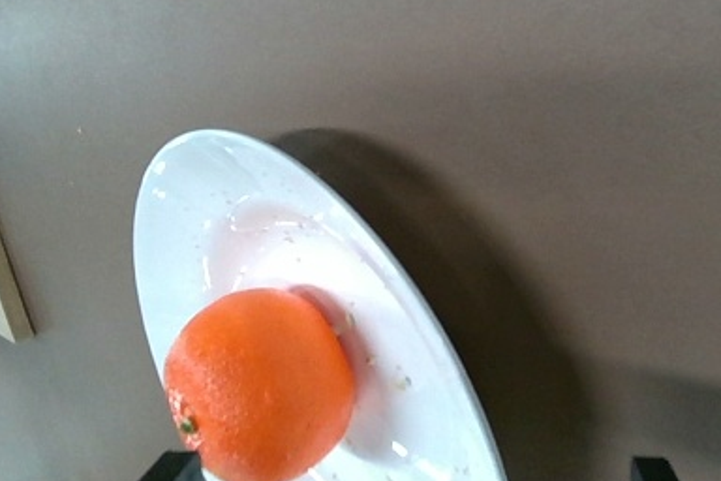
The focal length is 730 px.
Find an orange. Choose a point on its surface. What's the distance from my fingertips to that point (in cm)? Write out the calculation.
Where the fingertips would meet: pixel (422, 472), depth ≈ 16.4 cm
Orange: pixel (260, 374), depth ≈ 25.7 cm
Ahead = object depth − fingertip depth = 25.7 − 16.4 = 9.3 cm
Right of the fingertips ≈ -6.4 cm
Down from the fingertips ≈ -0.1 cm
Distance = √(ahead² + right² + down²) = √(9.3² + (-6.4)² + (-0.1)²) = 11.3 cm
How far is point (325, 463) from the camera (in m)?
0.33
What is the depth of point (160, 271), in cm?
32.7
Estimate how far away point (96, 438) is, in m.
0.61
